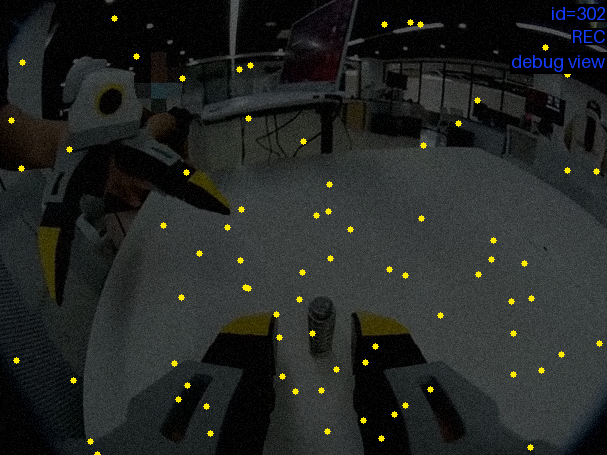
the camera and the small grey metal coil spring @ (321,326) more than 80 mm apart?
yes
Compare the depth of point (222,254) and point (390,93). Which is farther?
point (390,93)
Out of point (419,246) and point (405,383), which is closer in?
point (405,383)
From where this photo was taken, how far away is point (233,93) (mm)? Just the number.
4650
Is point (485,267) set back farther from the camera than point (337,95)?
no
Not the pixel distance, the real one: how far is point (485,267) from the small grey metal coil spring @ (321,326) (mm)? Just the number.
217
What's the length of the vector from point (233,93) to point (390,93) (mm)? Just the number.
3819
